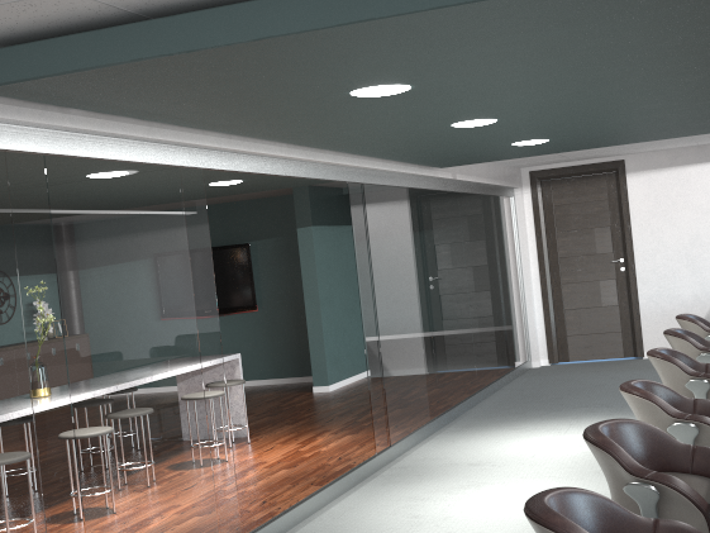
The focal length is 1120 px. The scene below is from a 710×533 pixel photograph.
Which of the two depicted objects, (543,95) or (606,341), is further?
(606,341)

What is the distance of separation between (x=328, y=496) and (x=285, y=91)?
290 centimetres

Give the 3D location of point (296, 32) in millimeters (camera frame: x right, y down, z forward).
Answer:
(-168, -677, 3256)

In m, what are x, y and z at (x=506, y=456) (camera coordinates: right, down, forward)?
(0.99, 1.23, 7.25)

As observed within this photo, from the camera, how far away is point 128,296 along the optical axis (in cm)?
465

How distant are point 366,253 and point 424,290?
50.5 inches

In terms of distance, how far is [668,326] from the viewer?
11850mm

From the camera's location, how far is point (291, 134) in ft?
18.7

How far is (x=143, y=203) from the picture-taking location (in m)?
4.84

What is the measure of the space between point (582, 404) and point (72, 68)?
6498 millimetres

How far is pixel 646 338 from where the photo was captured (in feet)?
39.2

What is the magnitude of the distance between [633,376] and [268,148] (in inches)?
229

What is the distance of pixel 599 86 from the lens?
506cm

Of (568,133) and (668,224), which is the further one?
(668,224)

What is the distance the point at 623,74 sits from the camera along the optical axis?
474 centimetres

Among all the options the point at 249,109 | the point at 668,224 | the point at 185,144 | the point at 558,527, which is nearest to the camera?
the point at 558,527

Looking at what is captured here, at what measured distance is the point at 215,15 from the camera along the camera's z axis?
3341 millimetres

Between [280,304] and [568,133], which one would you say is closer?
[568,133]

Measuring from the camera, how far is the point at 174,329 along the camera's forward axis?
4980 mm

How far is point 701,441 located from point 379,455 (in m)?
3.35

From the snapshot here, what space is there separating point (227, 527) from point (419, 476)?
6.25 feet

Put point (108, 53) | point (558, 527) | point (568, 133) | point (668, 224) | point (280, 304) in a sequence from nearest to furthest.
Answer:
point (558, 527)
point (108, 53)
point (568, 133)
point (668, 224)
point (280, 304)

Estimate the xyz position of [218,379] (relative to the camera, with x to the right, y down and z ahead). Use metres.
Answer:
(-0.65, 0.54, 5.35)
